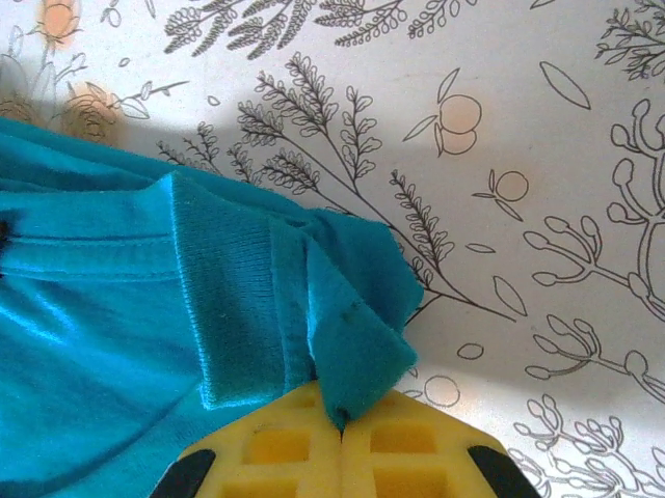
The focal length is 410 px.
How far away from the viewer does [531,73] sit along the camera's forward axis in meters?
0.086

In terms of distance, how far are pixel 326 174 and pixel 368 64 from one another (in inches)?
1.14

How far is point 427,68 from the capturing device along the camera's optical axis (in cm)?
9.4

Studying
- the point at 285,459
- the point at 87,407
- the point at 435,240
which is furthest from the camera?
the point at 87,407

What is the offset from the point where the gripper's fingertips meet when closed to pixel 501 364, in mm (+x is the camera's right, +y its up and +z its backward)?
(40, 7, -6)

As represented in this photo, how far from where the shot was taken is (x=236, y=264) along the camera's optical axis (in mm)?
86

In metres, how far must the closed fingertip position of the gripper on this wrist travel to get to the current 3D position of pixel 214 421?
0.043

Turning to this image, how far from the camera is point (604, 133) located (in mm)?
84

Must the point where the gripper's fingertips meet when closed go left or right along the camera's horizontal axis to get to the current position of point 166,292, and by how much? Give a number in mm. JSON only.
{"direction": "left", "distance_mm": 45}

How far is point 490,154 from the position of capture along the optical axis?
9.2 cm

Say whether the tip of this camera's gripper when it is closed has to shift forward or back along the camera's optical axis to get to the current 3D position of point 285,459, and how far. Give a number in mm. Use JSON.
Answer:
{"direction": "back", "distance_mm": 20}

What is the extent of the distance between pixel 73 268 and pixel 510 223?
0.110 m

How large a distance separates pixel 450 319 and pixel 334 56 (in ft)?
0.237

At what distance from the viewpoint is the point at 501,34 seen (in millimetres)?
87

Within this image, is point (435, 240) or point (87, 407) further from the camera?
point (87, 407)

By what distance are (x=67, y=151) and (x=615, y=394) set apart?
15.6 cm

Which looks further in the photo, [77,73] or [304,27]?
[77,73]

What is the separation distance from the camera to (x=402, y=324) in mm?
101

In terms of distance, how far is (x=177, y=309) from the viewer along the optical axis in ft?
0.348

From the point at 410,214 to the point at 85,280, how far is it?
0.283 ft

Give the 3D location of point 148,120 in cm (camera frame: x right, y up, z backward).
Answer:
(-5.9, 4.0, -12.6)

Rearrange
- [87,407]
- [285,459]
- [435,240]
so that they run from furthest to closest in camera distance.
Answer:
[87,407], [435,240], [285,459]

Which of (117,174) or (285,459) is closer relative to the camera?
(285,459)

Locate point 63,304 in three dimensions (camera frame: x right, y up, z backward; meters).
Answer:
(-0.074, -0.015, -0.109)

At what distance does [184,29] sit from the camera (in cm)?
11.6

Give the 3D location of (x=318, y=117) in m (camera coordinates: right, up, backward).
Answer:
(-0.004, 0.034, -0.106)

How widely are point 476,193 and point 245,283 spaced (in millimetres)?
57
